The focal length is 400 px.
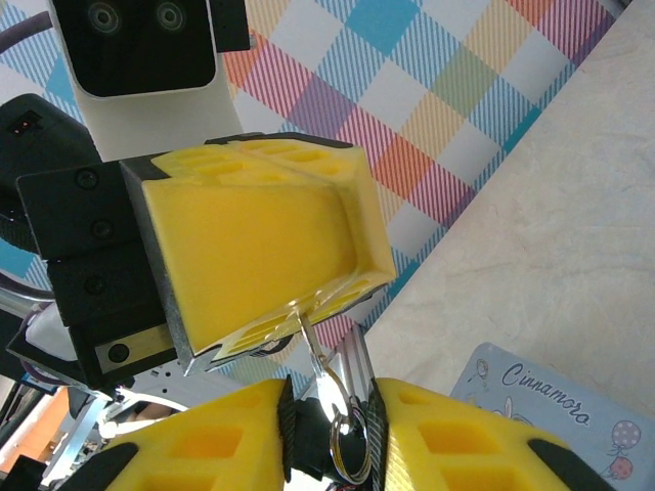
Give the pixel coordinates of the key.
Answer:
(306, 329)

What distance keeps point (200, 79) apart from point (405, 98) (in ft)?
2.01

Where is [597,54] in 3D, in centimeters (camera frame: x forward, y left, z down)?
(59.7, -41.1, -28.8)

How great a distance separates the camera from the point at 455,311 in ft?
1.87

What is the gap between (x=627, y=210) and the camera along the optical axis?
0.41m

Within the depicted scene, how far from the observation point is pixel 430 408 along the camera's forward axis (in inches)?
2.90

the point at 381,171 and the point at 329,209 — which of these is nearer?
the point at 329,209

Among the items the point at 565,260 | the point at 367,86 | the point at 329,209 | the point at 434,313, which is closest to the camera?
the point at 329,209

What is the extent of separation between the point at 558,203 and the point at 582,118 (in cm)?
14.4

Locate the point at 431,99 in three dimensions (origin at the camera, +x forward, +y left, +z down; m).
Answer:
(0.688, -0.186, -0.253)

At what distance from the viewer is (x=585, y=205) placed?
46.5 centimetres

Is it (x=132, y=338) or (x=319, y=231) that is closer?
(x=319, y=231)

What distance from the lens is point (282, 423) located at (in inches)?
3.08

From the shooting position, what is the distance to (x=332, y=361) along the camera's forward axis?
2.754 ft

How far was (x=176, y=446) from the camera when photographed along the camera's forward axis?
65 millimetres

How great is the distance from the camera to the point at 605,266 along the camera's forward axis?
1.315ft

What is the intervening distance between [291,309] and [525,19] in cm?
77.1

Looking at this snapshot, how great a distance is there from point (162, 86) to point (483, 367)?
350 mm
